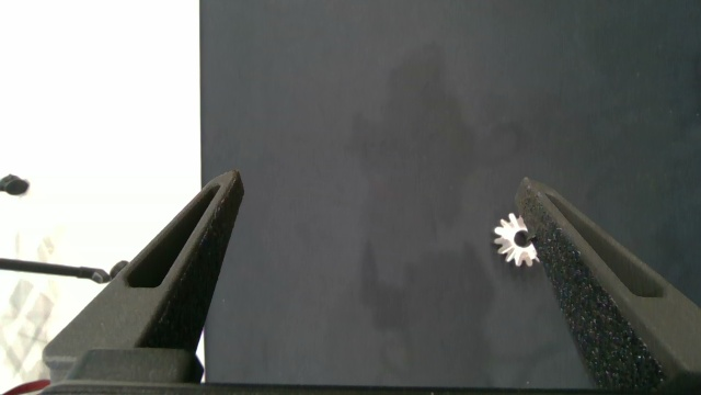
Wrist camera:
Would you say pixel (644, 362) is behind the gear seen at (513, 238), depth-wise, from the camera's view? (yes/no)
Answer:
no
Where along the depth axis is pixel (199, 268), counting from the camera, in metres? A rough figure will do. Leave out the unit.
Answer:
0.09
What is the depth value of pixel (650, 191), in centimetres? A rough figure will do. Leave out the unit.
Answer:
33
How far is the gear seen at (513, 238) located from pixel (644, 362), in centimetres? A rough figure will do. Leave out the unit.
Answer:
28
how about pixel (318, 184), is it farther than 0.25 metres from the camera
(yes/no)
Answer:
yes
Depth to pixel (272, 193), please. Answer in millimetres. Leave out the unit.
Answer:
424
